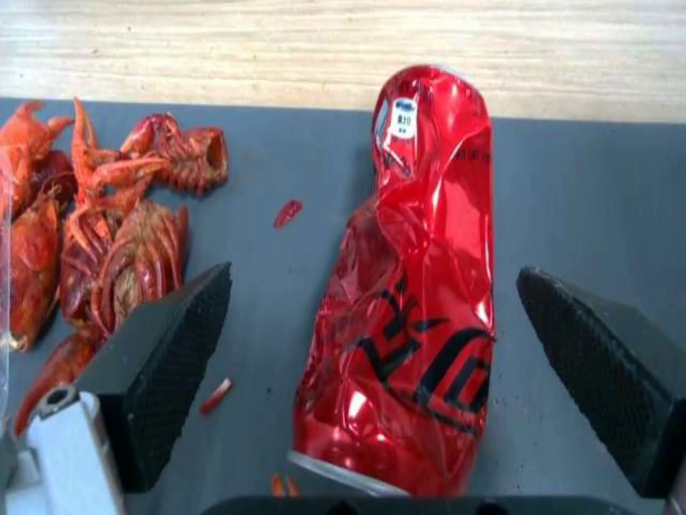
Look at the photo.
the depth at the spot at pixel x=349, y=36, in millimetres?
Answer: Around 265 millimetres
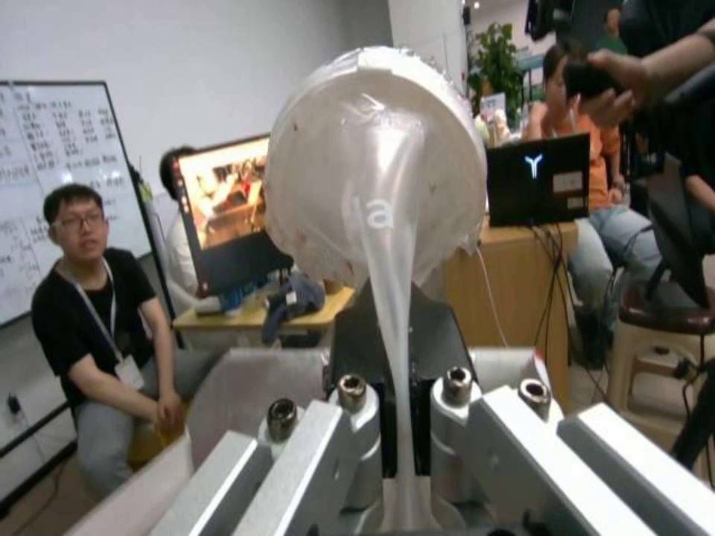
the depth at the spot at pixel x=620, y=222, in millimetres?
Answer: Around 1633 millimetres
